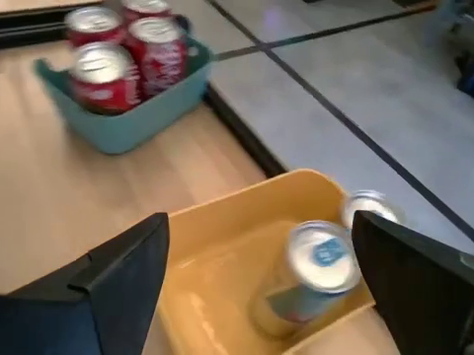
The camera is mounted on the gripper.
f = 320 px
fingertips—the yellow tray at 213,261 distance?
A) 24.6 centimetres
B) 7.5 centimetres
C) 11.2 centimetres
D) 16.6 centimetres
A

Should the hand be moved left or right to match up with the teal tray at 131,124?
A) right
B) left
B

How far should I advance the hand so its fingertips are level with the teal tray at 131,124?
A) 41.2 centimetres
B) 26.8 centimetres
B

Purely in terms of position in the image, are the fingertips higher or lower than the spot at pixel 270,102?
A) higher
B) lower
B

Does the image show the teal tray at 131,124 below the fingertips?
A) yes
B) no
B

